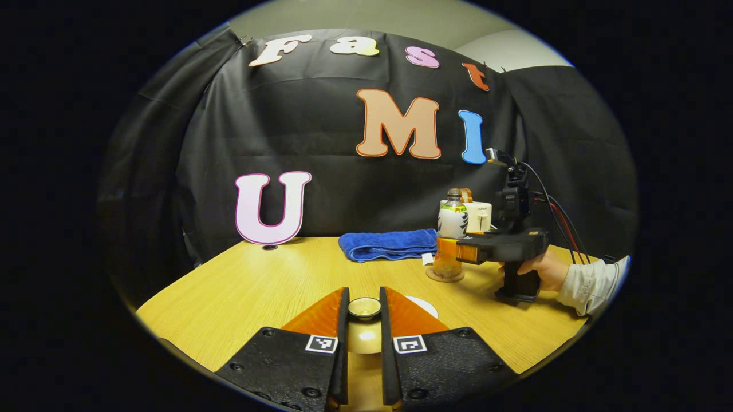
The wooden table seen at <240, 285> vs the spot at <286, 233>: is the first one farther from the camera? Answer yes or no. No.
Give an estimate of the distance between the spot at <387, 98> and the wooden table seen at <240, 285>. 86.7 centimeters.
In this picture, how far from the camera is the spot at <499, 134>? 71.6 centimeters.
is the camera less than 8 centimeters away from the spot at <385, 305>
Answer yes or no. No.
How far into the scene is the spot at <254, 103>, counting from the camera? 55.5 centimeters.
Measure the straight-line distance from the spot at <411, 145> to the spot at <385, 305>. 71.2 centimeters.
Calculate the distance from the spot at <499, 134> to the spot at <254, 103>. 122.4 centimeters.
